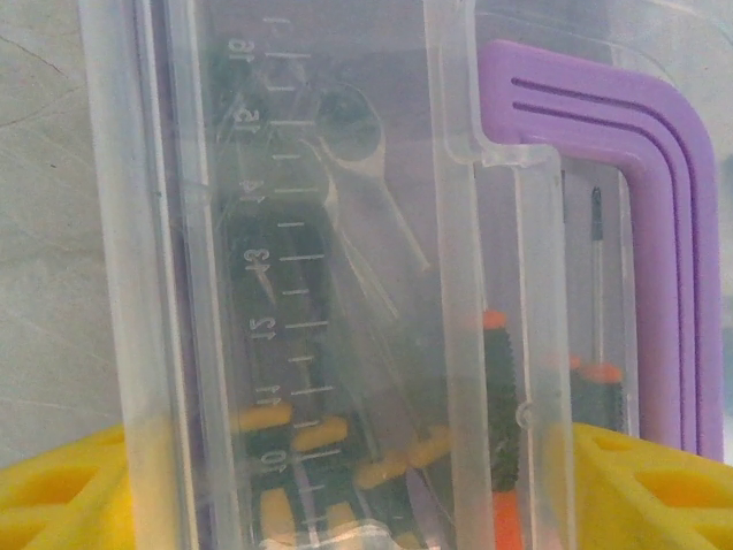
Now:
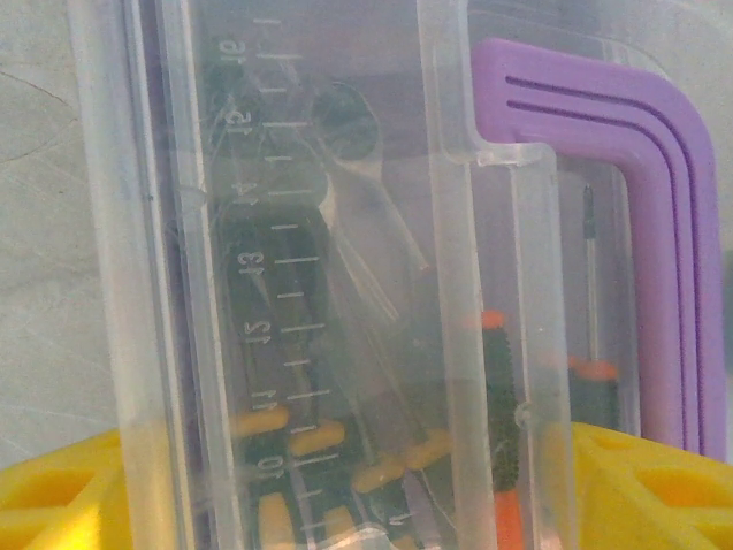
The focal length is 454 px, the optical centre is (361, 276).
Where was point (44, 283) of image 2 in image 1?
[30, 263]
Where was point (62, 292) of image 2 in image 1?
[51, 273]
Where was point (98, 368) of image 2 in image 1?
[89, 354]
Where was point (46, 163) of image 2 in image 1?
[37, 134]
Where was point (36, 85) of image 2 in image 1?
[27, 50]
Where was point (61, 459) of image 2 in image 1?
on the gripper
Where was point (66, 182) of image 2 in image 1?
[59, 155]
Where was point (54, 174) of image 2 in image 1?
[46, 146]
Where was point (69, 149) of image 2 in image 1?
[64, 121]
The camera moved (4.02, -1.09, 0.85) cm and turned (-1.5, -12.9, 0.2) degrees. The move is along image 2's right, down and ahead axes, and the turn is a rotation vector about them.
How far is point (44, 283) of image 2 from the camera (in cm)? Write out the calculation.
In image 1: (30, 263)
Lens distortion: small
With the camera's turn undone = (30, 263) rotated by (1.5, 12.9, -0.2) degrees = (166, 254)
Shift in x = 166 - 44 = 122 px
Pixels from centre = 166 - 361 = -195 px
Depth = (focal length × move right - pixels from centre × move ahead) / shift = (454 × 4.02 - (-195) × 0.85) / 122 = (1825.08 - (-165.75)) / 122 = 1990.83 / 122 = 16.3 cm
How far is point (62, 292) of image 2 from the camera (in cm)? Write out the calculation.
In image 1: (51, 273)
Lens distortion: small
With the camera's turn undone = (51, 273) rotated by (1.5, 12.9, -0.2) degrees = (183, 263)
Shift in x = 183 - 62 = 121 px
Pixels from centre = 183 - 361 = -178 px
Depth = (focal length × move right - pixels from centre × move ahead) / shift = (454 × 4.02 - (-178) × 0.85) / 121 = (1825.08 - (-151.3)) / 121 = 1976.38 / 121 = 16.3 cm
